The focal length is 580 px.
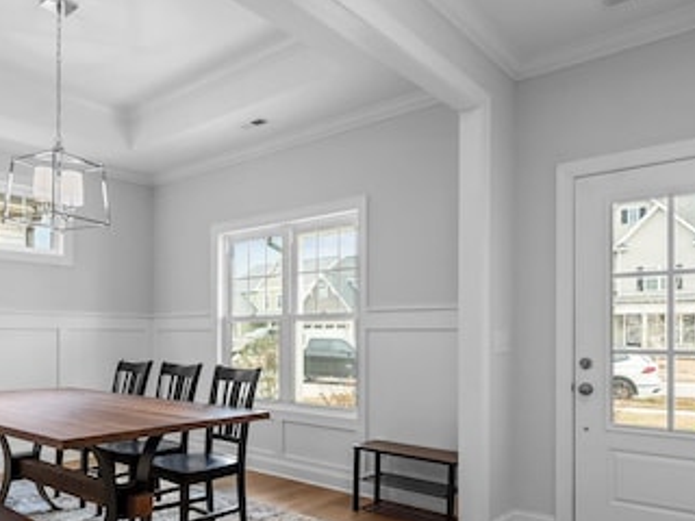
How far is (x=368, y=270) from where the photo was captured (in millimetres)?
4176

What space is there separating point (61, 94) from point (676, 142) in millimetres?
4143

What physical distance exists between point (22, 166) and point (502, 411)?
420cm

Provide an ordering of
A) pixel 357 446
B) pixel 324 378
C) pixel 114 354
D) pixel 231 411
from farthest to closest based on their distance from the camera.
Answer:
pixel 114 354, pixel 324 378, pixel 357 446, pixel 231 411

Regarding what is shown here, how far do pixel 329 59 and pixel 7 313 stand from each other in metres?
3.27

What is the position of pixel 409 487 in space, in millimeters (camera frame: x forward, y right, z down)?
(3623, 393, 1478)

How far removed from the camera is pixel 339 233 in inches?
176

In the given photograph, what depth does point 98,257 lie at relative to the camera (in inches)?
209

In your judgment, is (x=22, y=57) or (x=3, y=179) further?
(x=3, y=179)

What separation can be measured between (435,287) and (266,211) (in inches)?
66.5

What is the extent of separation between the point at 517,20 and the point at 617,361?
1826mm

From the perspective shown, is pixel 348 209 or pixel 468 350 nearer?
pixel 468 350

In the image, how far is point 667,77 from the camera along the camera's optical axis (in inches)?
125

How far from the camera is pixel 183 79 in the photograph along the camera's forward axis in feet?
14.2

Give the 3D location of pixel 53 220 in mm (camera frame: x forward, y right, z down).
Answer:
(3395, -1753, -222)

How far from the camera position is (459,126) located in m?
3.62

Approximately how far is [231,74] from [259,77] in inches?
10.6

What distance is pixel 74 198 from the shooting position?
10.6ft

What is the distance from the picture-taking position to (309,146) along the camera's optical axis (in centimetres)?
464

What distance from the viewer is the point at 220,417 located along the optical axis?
272cm

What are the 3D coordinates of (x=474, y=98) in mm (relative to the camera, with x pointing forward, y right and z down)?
(3267, 657, -826)

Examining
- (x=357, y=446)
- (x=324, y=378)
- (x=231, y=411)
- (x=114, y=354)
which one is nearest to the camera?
(x=231, y=411)

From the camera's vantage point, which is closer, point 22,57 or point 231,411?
point 231,411
